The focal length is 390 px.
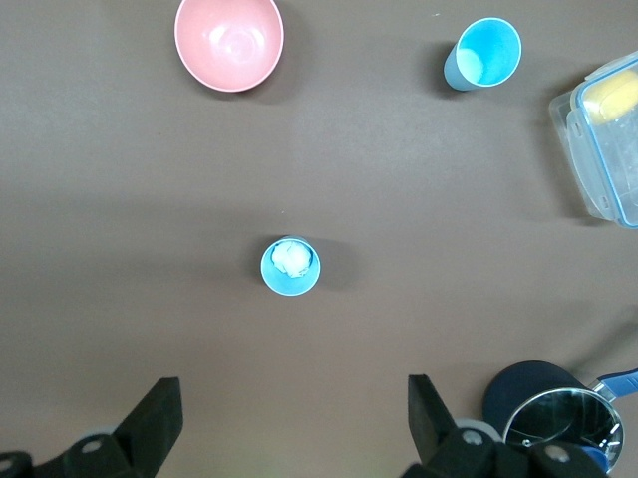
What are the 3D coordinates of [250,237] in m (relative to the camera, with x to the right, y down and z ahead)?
(-0.105, -0.005, 0.573)

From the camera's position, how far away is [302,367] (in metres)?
0.613

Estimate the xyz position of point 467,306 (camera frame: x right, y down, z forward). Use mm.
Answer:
(224, 101, 593)

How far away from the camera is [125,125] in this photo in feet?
1.776

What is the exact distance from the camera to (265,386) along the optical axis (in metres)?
0.619

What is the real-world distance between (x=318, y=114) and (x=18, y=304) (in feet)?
1.780

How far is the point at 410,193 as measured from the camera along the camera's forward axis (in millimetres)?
561

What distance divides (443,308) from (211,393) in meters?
0.393

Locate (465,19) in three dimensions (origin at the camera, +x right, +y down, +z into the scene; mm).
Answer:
(194, -300, 517)

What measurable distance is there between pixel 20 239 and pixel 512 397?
0.765 m

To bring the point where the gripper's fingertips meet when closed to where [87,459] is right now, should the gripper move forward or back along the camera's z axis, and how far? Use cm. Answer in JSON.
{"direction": "back", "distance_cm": 6.7}

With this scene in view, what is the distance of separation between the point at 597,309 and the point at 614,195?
205mm

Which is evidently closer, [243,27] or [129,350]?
[243,27]

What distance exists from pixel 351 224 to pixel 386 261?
77 millimetres

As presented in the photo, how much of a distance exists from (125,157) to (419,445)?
1.824ft

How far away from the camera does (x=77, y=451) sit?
0.331 ft

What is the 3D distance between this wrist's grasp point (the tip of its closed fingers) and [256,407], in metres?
0.518

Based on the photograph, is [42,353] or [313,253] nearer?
[313,253]

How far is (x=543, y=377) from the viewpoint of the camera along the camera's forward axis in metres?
0.563

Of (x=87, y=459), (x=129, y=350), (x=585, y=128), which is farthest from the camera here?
(x=129, y=350)

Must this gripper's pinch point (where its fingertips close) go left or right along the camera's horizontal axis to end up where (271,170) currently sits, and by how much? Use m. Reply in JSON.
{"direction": "left", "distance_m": 0.061}

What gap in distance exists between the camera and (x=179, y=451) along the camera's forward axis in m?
0.642

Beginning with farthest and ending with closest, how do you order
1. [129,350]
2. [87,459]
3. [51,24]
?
[129,350]
[51,24]
[87,459]

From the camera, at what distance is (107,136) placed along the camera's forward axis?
1.785 feet

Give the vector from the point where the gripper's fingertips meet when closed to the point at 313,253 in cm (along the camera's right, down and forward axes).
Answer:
(0.0, -4.2, 37.8)

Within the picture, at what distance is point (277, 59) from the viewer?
1.586 feet

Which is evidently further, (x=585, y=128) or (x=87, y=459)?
(x=585, y=128)
